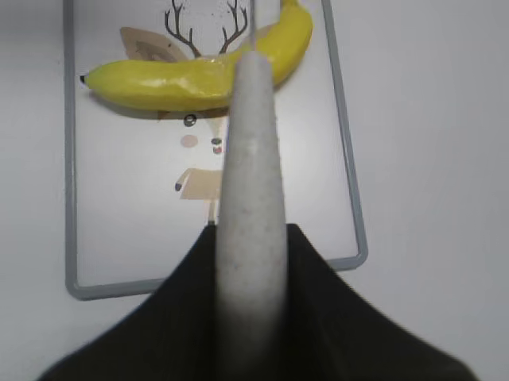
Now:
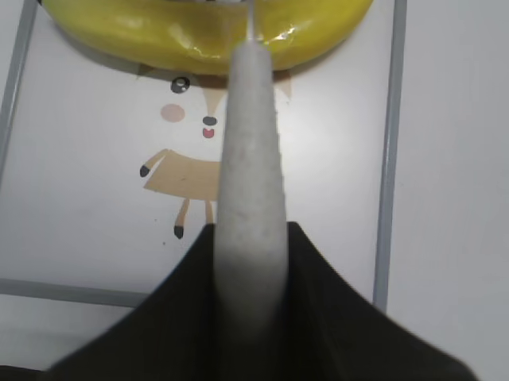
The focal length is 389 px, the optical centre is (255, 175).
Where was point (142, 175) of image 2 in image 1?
[177, 189]
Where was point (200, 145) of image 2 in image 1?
[212, 160]
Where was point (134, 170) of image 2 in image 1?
[170, 187]
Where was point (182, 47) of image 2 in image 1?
[190, 93]
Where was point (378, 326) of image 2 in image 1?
on the gripper
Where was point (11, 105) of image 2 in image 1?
[71, 158]
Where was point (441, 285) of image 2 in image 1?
[404, 223]
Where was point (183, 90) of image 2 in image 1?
[192, 123]
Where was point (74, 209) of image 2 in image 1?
[132, 223]
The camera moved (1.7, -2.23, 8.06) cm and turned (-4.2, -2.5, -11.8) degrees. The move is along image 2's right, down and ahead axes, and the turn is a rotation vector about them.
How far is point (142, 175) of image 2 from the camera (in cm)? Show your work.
In image 1: (177, 189)
Lens distortion: small
With the camera's turn undone = (177, 189) rotated by (4.2, 2.5, 11.8) degrees = (196, 146)
Parallax in x = 196 - 142 = 54 px
Pixels from centre = 196 - 255 = -59 px
Depth = (focal length * move right - pixels from centre * move ahead) / parallax = (389 * 1.7 - (-59) * 8.06) / 54 = (661.3 - (-475.54)) / 54 = 1136.84 / 54 = 21.1 cm
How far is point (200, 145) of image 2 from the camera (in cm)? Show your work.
In image 1: (212, 160)
Lens distortion: small
With the camera's turn undone = (212, 160) rotated by (4.2, 2.5, 11.8) degrees = (236, 125)
Parallax in x = 236 - 200 = 36 px
Pixels from centre = 236 - 255 = -19 px
Depth = (focal length * move right - pixels from centre * move ahead) / parallax = (389 * 1.7 - (-19) * 8.06) / 36 = (661.3 - (-153.14)) / 36 = 814.44 / 36 = 22.6 cm
